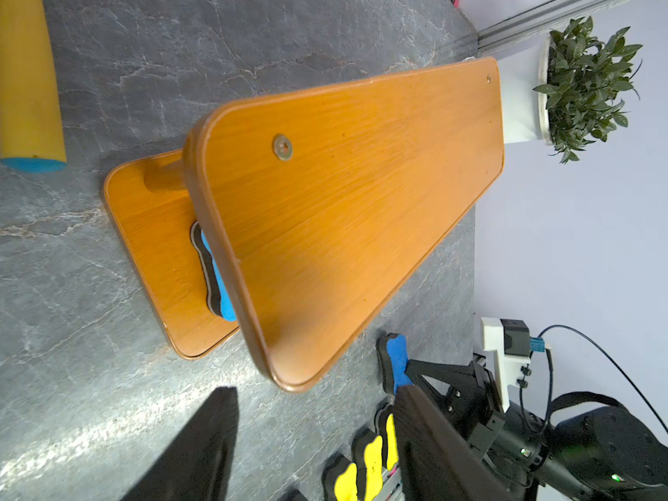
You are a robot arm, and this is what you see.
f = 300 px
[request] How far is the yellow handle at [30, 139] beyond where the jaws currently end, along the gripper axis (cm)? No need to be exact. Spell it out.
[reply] eight centimetres
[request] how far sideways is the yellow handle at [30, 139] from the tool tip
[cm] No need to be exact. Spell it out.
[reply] left: thirteen centimetres
